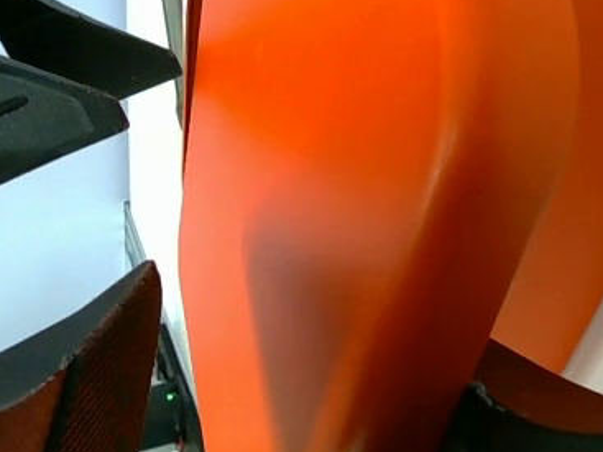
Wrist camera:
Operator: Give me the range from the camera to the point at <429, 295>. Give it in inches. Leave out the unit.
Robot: 3.1
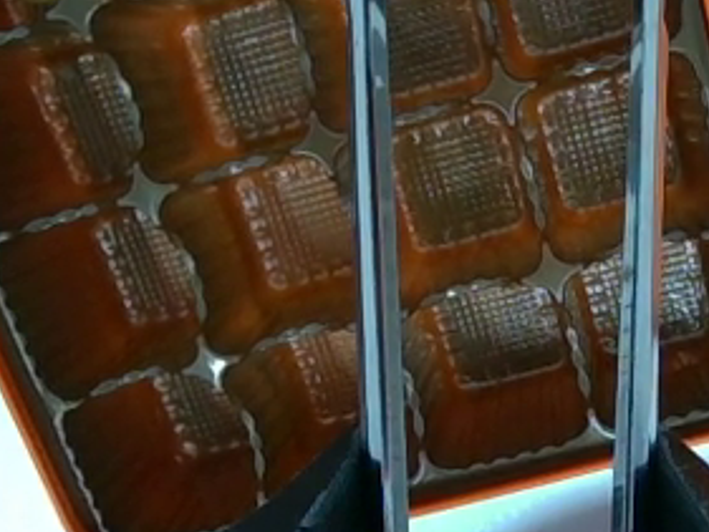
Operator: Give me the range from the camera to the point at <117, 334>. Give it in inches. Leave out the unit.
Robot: 11.0
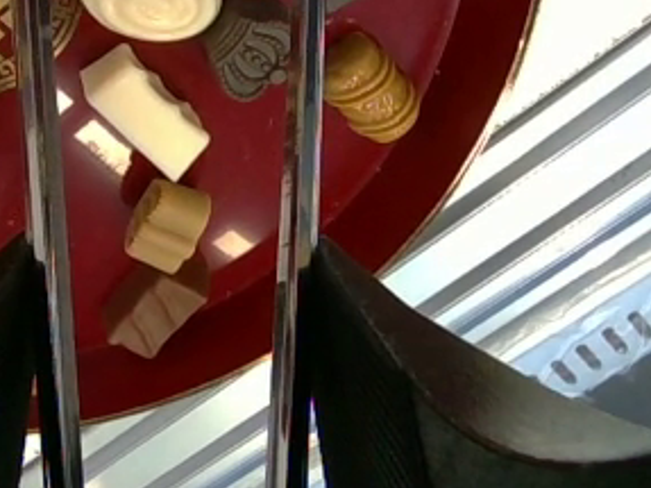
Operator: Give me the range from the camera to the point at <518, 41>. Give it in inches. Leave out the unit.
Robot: 9.4
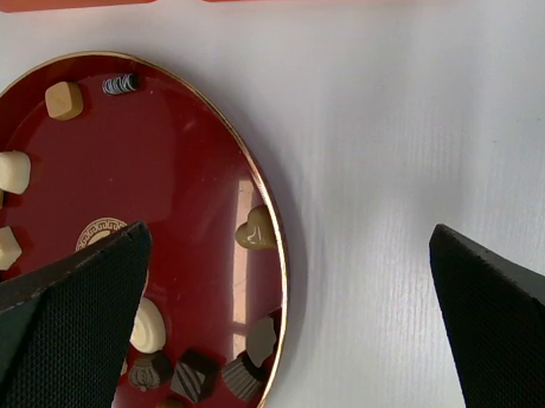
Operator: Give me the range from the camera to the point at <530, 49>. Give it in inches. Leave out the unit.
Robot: 8.9
